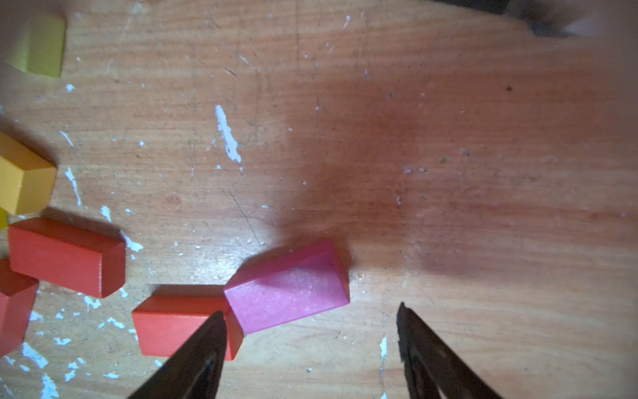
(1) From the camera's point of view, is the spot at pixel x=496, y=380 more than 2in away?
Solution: yep
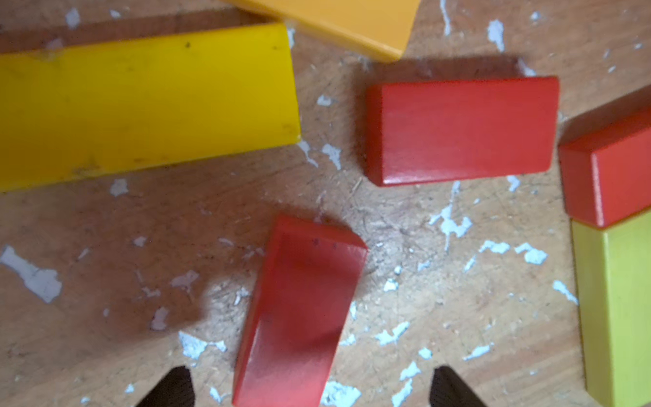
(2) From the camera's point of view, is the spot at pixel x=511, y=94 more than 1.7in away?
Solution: yep
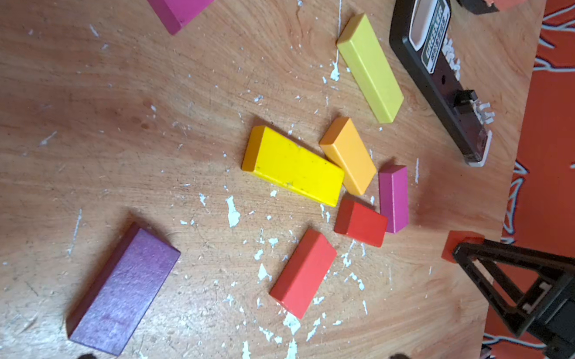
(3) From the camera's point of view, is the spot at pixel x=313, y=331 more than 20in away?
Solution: nope
